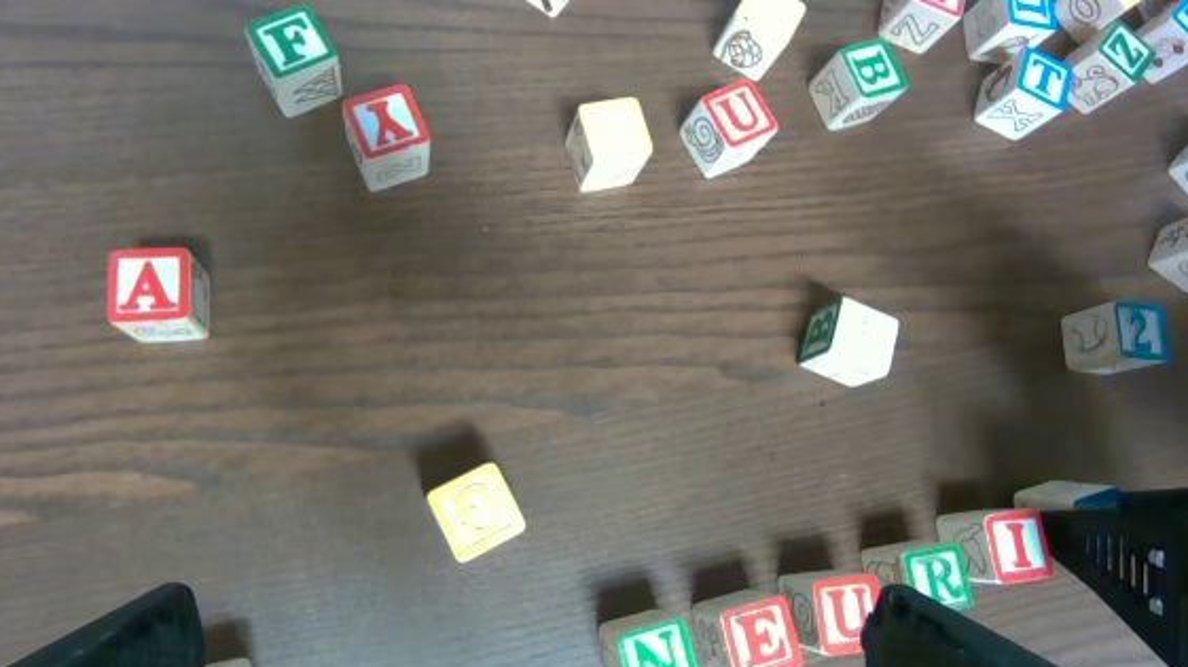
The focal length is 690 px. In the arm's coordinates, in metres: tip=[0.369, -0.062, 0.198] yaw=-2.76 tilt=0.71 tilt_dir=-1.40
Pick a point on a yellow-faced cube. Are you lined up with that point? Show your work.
Yellow-faced cube: at (477, 515)
Going straight down, the gripper lands at: (437, 573)
Gap right in the image: about 0.012 m
Gap up in the image: about 0.023 m
Image right, in the arm's axes = (cos(yaw), sin(yaw)) = (cos(-2.76), sin(-2.76)) = (-0.928, -0.372)
Image up, in the arm's axes = (-sin(yaw), cos(yaw)) = (0.372, -0.928)
Move = gap right * image right + gap up * image up = 0.012 * (-0.928, -0.372) + 0.023 * (0.372, -0.928) = (-0.003, -0.026) m
Goal = tip + move = (0.369, -0.062) + (-0.003, -0.026) = (0.366, -0.088) m
Distance to move = sqrt((-0.003)^2 + (-0.026)^2) = 0.026 m
Lined up (within 0.02 m)? 0.026 >= 0.02, so no
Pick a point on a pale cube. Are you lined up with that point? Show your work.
Pale cube: at (854, 331)
Going straight down, the gripper lands at: (437, 573)
Gap right in the image: about 0.184 m
Gap up in the image: about 0.108 m
Image right, in the arm's axes = (cos(yaw), sin(yaw)) = (cos(-2.76), sin(-2.76)) = (-0.928, -0.372)
Image up, in the arm's axes = (-sin(yaw), cos(yaw)) = (0.372, -0.928)
Move = gap right * image right + gap up * image up = 0.184 * (-0.928, -0.372) + 0.108 * (0.372, -0.928) = (-0.131, -0.169) m
Goal = tip + move = (0.369, -0.062) + (-0.131, -0.169) = (0.238, -0.231) m
Distance to move = sqrt((-0.131)^2 + (-0.169)^2) = 0.214 m
Lined up (within 0.02 m)? 0.214 >= 0.02, so no
